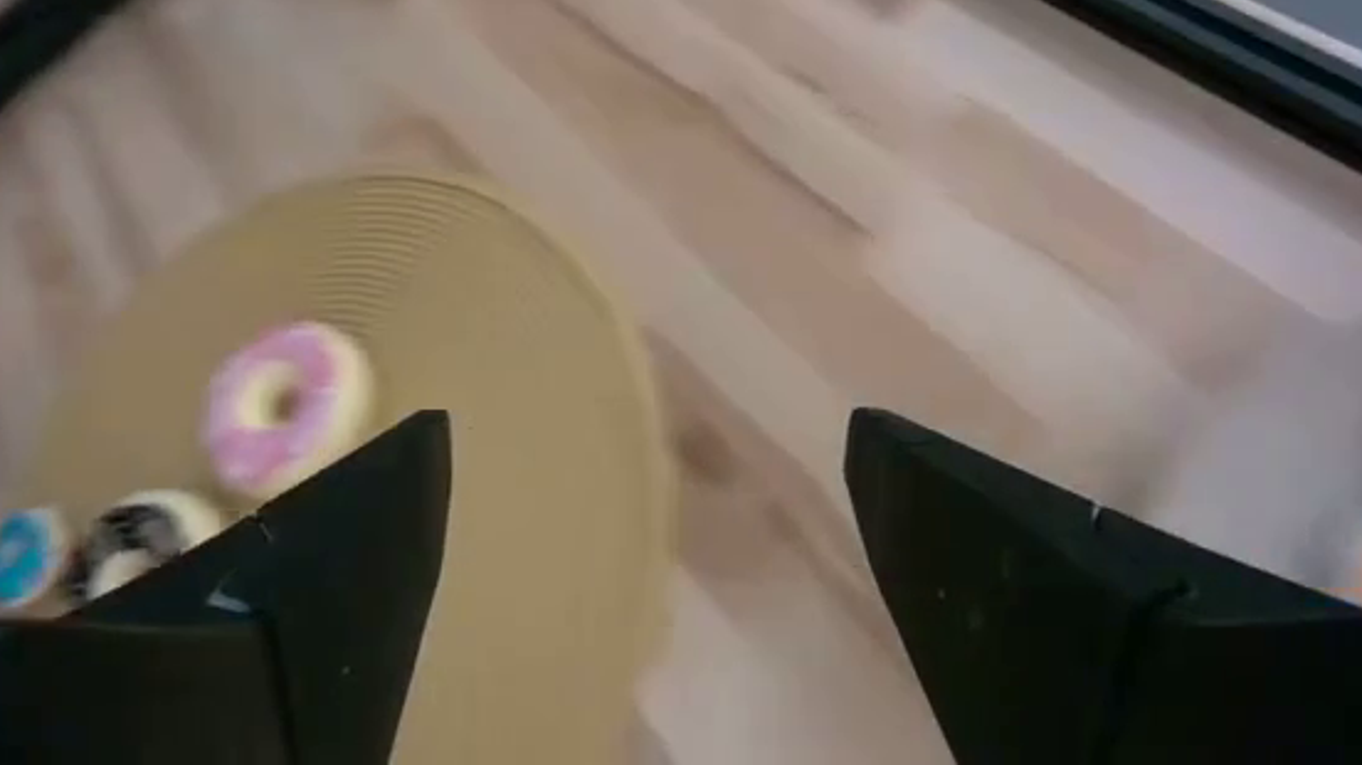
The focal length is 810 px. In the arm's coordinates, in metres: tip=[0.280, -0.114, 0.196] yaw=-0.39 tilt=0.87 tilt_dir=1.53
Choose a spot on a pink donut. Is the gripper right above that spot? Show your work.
Pink donut: pixel (289, 386)
Spot straight below the gripper: (840, 596)
Offset right in the picture ~ -0.230 m
Offset up in the picture ~ 0.097 m
Picture right, in the arm's axes = (cos(yaw), sin(yaw)) = (cos(-0.39), sin(-0.39)) = (0.925, -0.380)
Picture up, in the arm's axes = (-sin(yaw), cos(yaw)) = (0.380, 0.925)
Move = offset right * picture right + offset up * picture up = -0.230 * (0.925, -0.380) + 0.097 * (0.380, 0.925) = (-0.176, 0.177) m
New position = tip + move = (0.280, -0.114) + (-0.176, 0.177) = (0.104, 0.063) m
Distance to move = sqrt((-0.176)**2 + 0.177**2) = 0.250 m
Lined up (within 0.02 m)? 0.250 >= 0.02, so no
